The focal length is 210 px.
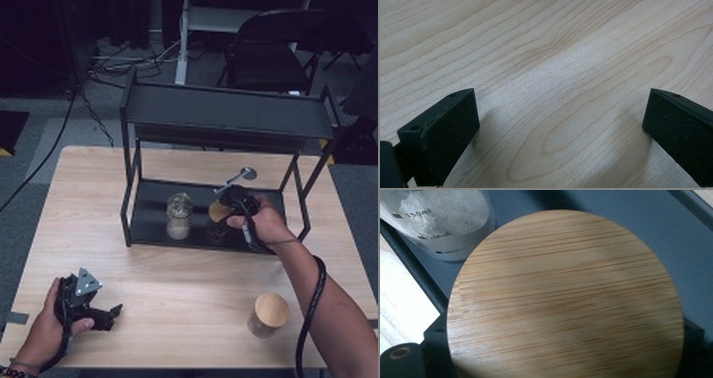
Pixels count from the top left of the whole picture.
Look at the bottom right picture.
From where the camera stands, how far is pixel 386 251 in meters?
0.164

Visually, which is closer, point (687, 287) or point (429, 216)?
point (429, 216)

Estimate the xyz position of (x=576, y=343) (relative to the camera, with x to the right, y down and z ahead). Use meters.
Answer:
(0.008, 0.016, 0.055)

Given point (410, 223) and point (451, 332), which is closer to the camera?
point (451, 332)

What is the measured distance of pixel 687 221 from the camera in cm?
17.0

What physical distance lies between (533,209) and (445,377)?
0.438 ft

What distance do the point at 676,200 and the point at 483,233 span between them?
15.2 centimetres

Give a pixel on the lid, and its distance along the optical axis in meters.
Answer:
(564, 308), 0.056 meters

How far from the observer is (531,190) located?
169 millimetres

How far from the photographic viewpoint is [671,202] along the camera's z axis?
17.3 cm

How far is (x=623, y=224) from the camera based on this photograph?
166mm

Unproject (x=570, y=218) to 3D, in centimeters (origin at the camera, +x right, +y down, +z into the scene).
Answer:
(0.7, -1.9, 6.0)

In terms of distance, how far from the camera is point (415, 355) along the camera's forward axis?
6.4 centimetres

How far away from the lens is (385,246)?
0.164m

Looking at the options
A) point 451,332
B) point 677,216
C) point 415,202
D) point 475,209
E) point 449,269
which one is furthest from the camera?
point 677,216

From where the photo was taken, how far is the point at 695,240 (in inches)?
6.55

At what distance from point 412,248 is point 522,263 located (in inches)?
5.29

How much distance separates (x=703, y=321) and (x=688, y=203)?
0.090 meters
